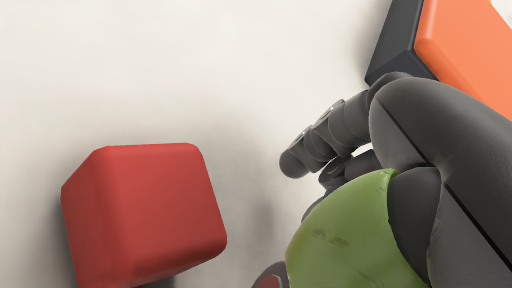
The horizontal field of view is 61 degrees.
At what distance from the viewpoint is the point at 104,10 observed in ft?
0.64

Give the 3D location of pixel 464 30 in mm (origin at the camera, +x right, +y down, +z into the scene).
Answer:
(164, -90, 346)

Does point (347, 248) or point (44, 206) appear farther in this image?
point (44, 206)

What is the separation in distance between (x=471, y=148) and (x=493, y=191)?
1.4 centimetres

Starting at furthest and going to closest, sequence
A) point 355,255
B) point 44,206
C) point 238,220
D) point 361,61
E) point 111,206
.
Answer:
1. point 361,61
2. point 238,220
3. point 44,206
4. point 111,206
5. point 355,255

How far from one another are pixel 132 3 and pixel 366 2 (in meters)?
0.24

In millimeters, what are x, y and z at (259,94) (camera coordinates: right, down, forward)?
(2, -27, 239)

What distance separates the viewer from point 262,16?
274 millimetres

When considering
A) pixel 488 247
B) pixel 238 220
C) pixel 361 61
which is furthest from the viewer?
pixel 361 61

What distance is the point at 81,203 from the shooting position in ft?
0.43

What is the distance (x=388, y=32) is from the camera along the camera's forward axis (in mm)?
357

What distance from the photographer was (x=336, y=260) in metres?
0.09

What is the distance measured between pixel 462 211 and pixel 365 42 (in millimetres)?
297

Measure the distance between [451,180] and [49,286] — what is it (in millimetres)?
119

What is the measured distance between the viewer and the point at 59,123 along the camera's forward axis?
0.16 metres

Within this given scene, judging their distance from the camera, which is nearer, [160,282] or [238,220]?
[160,282]

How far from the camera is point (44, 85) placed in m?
0.16

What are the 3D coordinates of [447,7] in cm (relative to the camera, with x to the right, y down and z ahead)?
(15.0, -10.7, 34.4)

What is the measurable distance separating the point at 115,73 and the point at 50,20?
0.03 meters

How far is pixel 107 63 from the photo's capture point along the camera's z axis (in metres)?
0.18

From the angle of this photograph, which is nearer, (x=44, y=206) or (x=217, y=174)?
(x=44, y=206)

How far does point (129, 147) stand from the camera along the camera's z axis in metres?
0.13
